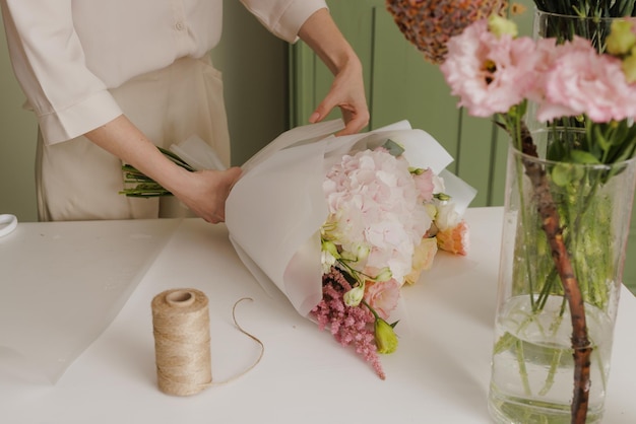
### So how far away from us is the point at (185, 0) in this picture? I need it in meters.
1.97 m.

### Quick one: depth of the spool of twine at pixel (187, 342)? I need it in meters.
1.41 m.

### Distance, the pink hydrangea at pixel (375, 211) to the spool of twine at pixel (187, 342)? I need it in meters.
0.31 m.

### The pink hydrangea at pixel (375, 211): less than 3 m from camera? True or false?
True.

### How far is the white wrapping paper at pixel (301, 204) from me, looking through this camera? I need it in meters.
1.56 m.

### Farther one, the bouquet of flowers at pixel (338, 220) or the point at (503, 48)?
The bouquet of flowers at pixel (338, 220).

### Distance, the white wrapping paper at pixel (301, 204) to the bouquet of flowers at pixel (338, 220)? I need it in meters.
0.05 m.

